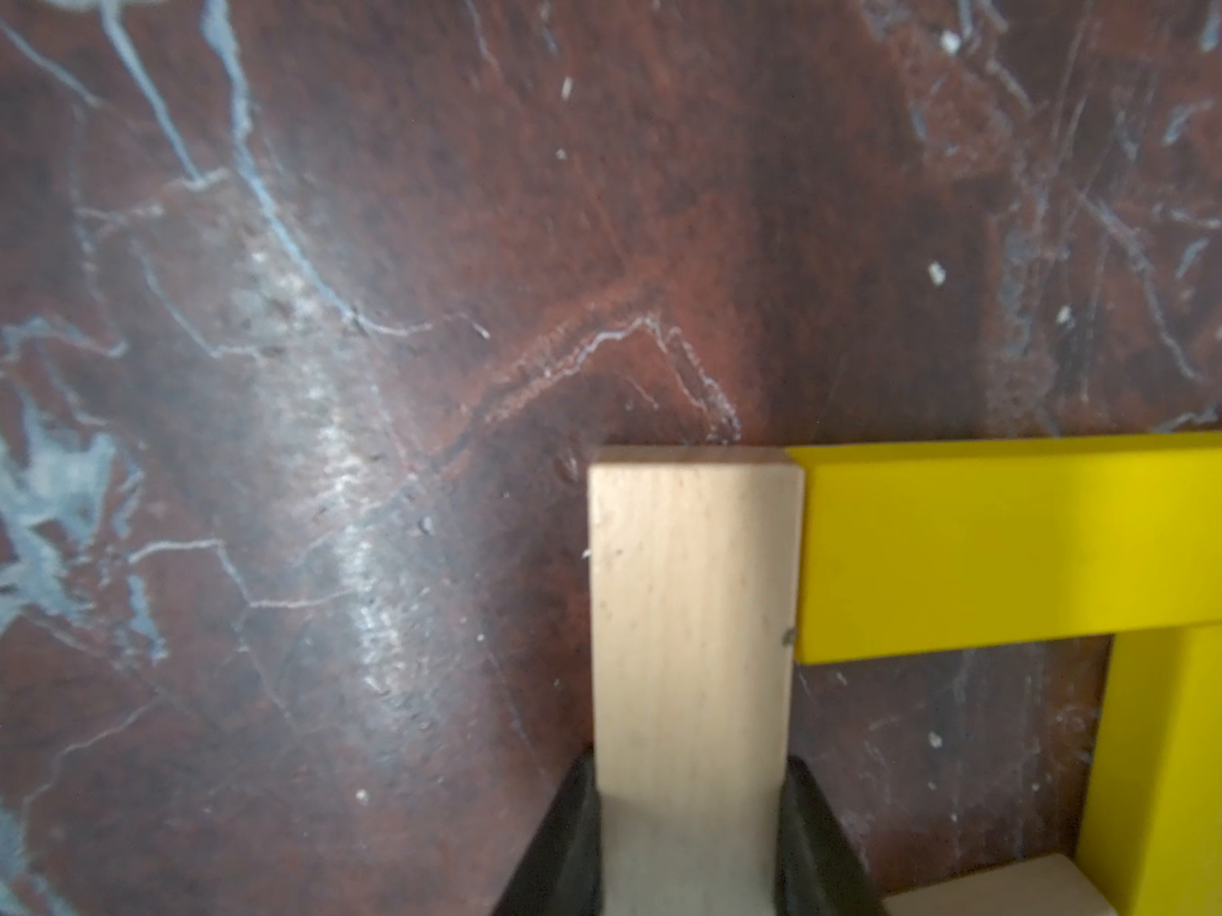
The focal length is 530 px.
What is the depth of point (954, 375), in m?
0.092
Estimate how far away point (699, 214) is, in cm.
7.9
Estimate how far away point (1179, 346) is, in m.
0.098
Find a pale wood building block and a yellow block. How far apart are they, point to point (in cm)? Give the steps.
Pale wood building block: pixel (693, 513), depth ≈ 7.4 cm
Yellow block: pixel (1008, 539), depth ≈ 8.3 cm
Offset across the image ≈ 5.0 cm
Depth offset = 8.3 - 7.4 = 0.9 cm
Total distance = √(offset across the image² + depth offset²) = √(5.0² + 0.9²) = 5.1 cm
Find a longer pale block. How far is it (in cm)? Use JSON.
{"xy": [1028, 903], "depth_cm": 11.1}
